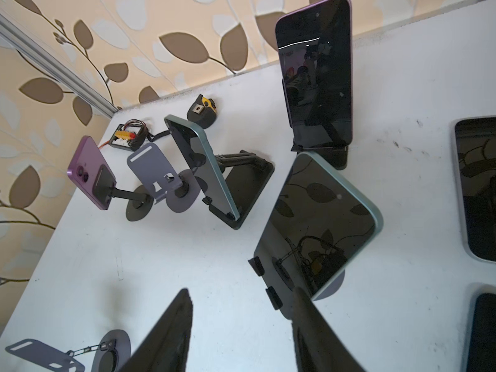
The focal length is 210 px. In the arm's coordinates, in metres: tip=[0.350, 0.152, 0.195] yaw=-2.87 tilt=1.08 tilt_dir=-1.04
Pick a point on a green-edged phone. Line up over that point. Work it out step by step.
Green-edged phone: pixel (319, 221)
Going straight down, the gripper lands at: (309, 309)
Gap right in the image ≈ 0.037 m
Gap up in the image ≈ 0.048 m
Image right, in the arm's axes = (cos(yaw), sin(yaw)) = (cos(-2.87), sin(-2.87)) = (-0.963, -0.268)
Image up, in the arm's axes = (-sin(yaw), cos(yaw)) = (0.268, -0.963)
Move = gap right × image right + gap up × image up = 0.037 × (-0.963, -0.268) + 0.048 × (0.268, -0.963) = (-0.023, -0.056) m
Target = tip + move = (0.350, 0.152) + (-0.023, -0.056) = (0.327, 0.096) m
Length of the move = √((-0.023)² + (-0.056)²) = 0.061 m
Lined up before the move (within 0.02 m)? 0.061 ≥ 0.02, so no
